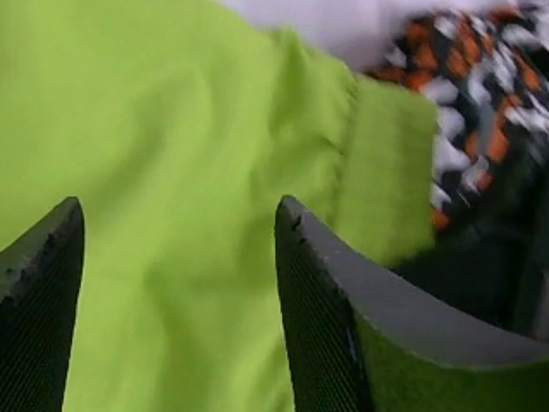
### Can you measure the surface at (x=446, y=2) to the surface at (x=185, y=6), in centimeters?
roughly 30.2 centimeters

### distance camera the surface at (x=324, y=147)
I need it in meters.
roughly 0.307 meters

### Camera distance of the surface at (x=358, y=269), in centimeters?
roughly 10.5 centimeters

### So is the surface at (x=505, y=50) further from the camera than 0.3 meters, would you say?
yep

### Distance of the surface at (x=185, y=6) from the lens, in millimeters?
roughly 270 millimeters

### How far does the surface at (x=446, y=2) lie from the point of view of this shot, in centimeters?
roughly 51.2 centimeters

